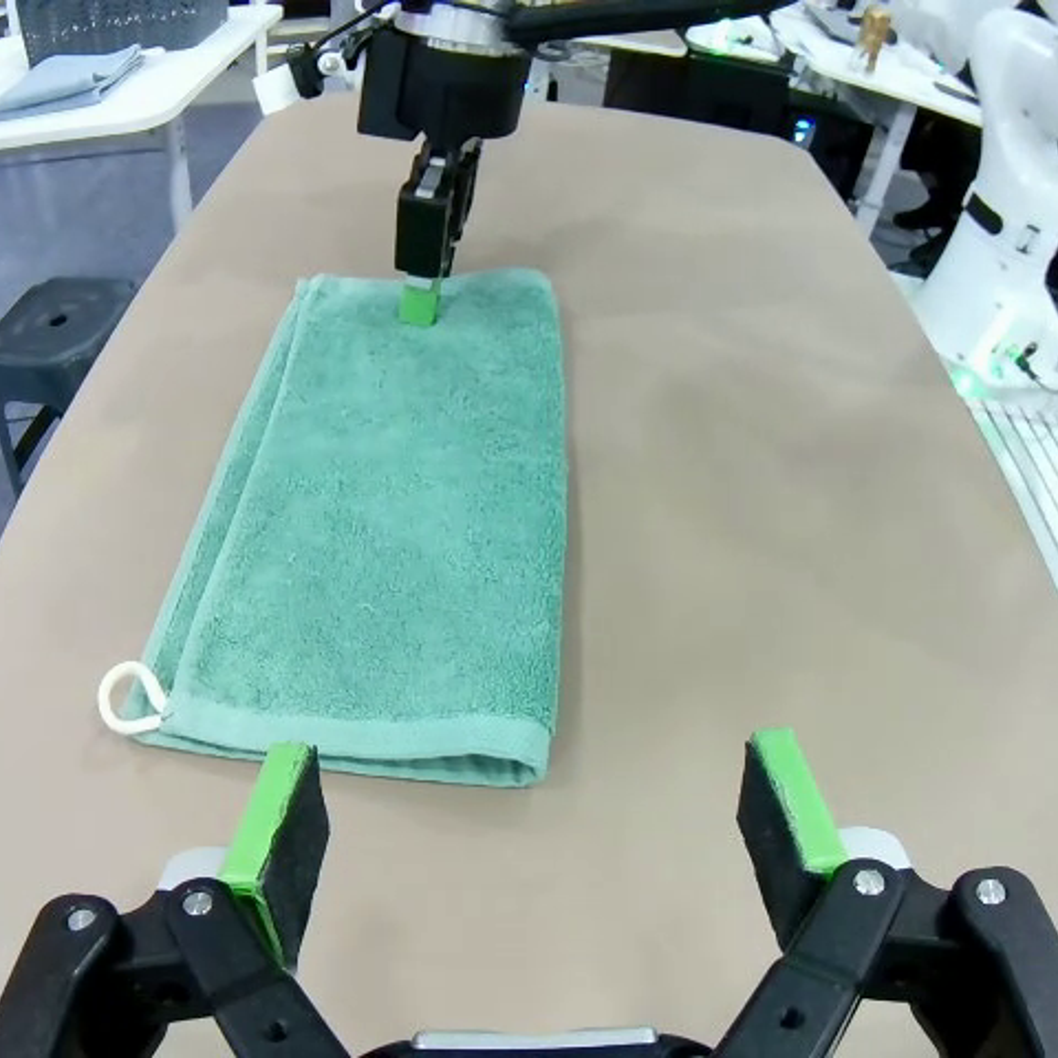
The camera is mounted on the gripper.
**Swinging the camera to the right, is the grey-blue towel @ <60, 84> lost from view later or earlier than the middle of the current shot?**
earlier

**Imagine arms parked at each side of the frame. Which arm, left or right, would need to stretch more to reach the grey-blue towel @ <60, 84>?**
right

